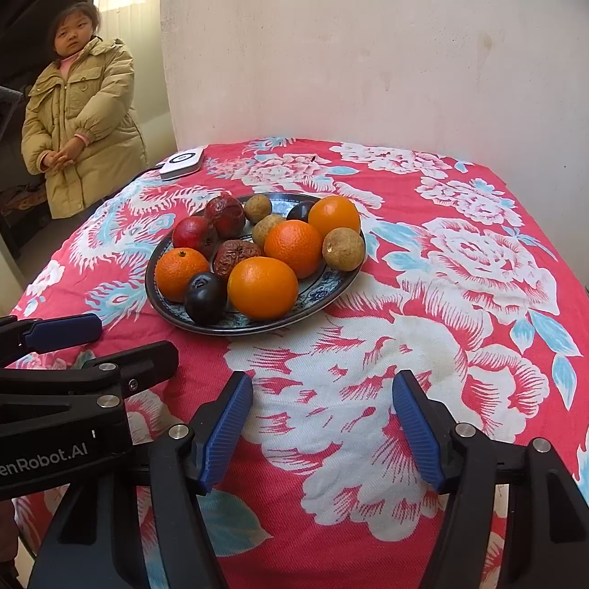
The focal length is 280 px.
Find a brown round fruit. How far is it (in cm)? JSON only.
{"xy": [344, 248], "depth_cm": 14.1}
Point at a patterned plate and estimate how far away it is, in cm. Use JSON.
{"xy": [324, 279], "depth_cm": 16.5}
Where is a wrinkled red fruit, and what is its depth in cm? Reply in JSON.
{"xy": [226, 213], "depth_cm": 18.1}
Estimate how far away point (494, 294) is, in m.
0.16
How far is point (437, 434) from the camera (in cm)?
7.3
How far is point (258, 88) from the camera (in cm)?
33.0
